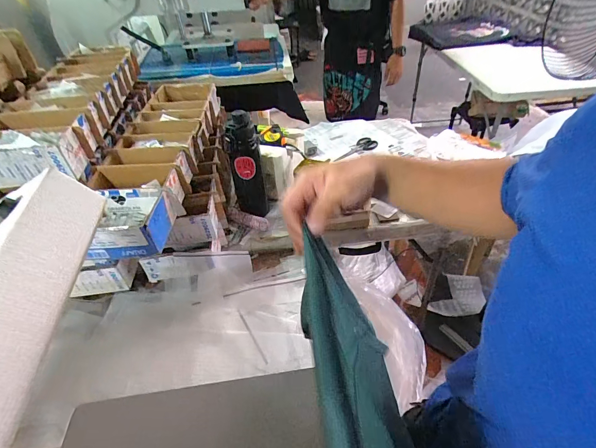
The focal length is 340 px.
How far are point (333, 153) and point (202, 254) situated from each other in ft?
2.045

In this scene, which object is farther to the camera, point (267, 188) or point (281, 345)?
point (267, 188)

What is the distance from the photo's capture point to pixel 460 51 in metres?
2.027

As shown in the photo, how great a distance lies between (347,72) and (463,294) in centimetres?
121.8

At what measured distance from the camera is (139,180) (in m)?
0.750

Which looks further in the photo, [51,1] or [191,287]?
[51,1]

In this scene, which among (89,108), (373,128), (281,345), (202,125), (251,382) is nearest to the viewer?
(251,382)

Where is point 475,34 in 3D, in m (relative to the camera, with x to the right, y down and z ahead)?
(1.210, -1.285, 2.227)

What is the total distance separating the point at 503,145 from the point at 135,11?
62.25 inches

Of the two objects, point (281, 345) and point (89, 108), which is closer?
point (281, 345)

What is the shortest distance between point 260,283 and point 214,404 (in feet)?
1.057

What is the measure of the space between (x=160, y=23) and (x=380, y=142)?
1389 millimetres

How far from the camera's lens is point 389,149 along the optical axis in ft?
3.813

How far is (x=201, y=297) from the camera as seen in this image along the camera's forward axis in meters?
0.766

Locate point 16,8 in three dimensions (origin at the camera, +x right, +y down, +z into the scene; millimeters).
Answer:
(-820, -630, 1060)

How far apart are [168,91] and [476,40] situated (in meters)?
2.051

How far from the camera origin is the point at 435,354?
4.280 feet

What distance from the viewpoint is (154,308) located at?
0.766 m

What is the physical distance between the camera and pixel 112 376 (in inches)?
25.81

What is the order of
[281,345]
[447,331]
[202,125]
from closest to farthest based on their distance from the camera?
[281,345], [202,125], [447,331]

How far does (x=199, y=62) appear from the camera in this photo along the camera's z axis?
4.496 feet

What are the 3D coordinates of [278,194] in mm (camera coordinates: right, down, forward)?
(-52, -85, 967)

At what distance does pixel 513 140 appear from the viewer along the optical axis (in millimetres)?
1475
